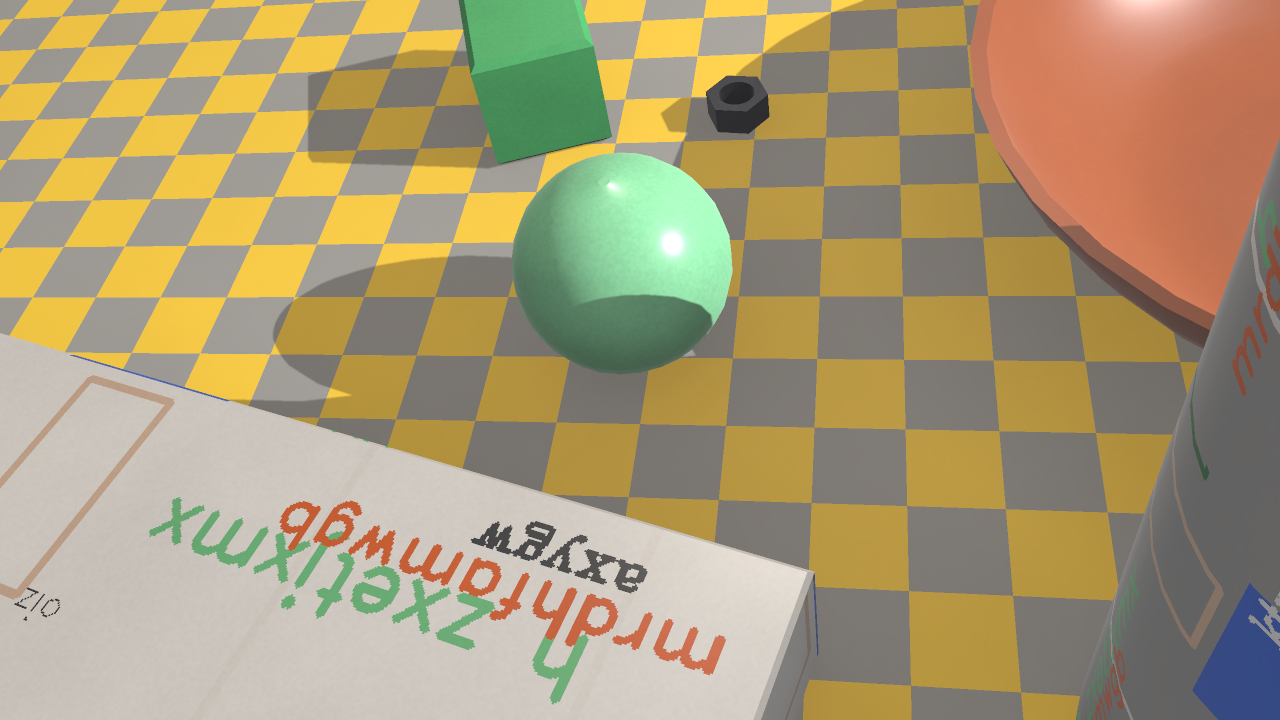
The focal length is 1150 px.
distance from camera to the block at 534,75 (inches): 10.1
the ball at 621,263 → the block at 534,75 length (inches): 3.1
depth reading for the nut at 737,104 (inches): 10.5
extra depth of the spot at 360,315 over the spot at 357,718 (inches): 3.5
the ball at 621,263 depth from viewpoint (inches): 7.8
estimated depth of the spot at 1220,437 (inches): 4.0
